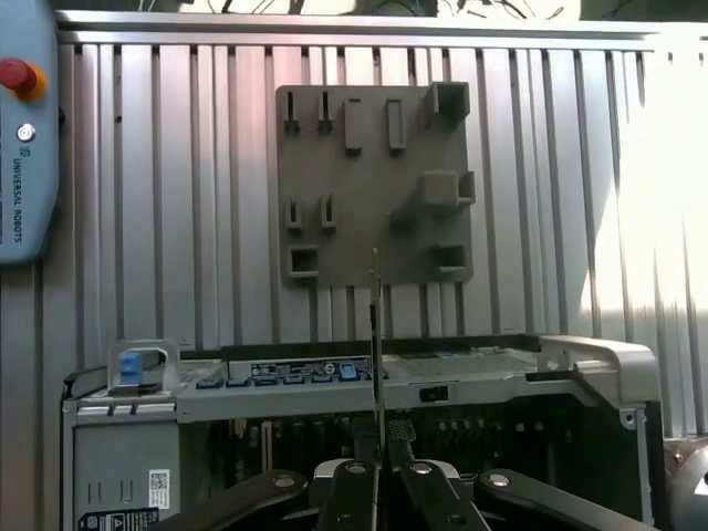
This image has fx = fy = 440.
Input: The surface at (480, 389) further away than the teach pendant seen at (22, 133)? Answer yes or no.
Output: No
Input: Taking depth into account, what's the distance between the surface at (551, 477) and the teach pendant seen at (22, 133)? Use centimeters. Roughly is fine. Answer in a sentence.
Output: As the crow flies, the surface at (551, 477) to the teach pendant seen at (22, 133) is 63 cm.
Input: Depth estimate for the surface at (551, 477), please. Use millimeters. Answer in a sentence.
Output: From where the picture was taken, the surface at (551, 477) is about 454 mm away.
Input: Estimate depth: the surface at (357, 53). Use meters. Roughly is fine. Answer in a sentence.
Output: The camera is separated from the surface at (357, 53) by 0.49 m.
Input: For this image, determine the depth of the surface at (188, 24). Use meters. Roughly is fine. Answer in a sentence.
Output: Relative to the camera, the surface at (188, 24) sits at a depth of 0.47 m.
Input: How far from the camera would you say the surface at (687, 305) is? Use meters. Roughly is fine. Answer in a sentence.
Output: Seen from the camera, the surface at (687, 305) lies at a depth of 0.50 m.
